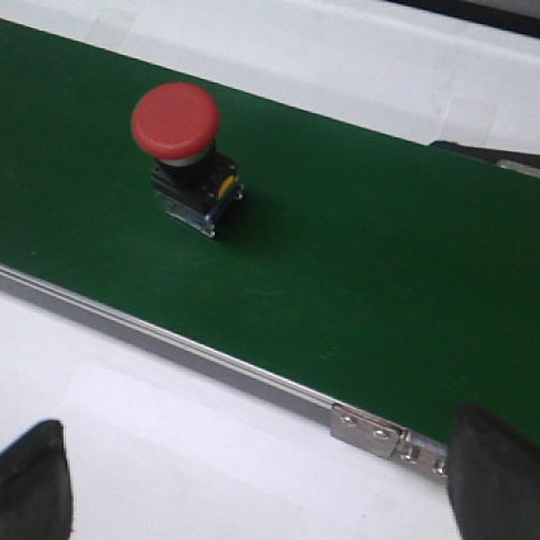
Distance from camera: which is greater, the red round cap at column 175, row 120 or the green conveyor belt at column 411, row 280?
The green conveyor belt is deeper.
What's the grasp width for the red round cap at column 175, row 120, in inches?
My estimate is 1.4 inches.
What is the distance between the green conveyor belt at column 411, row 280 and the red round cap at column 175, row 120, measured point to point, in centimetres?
About 13.5 centimetres, straight-line.
